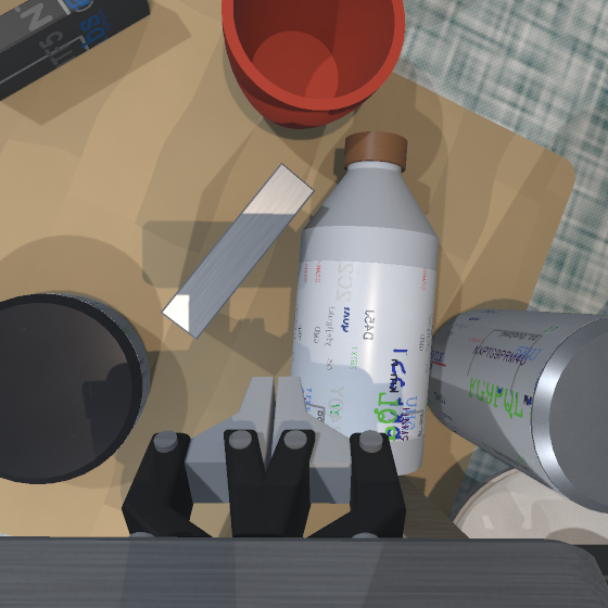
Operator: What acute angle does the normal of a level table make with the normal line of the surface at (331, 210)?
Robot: ~64°.
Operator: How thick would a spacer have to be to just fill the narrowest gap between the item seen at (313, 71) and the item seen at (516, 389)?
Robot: ~118mm.
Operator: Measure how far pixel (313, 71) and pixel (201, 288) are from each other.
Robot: ~140mm.
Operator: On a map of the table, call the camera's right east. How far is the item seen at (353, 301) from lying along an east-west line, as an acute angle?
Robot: ~86°.
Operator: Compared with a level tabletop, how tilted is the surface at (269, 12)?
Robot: ~75°.
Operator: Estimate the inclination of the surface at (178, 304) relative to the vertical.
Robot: ~89°.
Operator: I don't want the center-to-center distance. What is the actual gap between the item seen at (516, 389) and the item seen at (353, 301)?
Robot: ~11mm.
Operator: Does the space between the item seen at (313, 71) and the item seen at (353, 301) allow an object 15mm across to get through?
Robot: No.
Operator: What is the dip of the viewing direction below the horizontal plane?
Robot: ~81°.
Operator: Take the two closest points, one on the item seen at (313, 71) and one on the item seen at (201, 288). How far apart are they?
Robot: ~23mm.
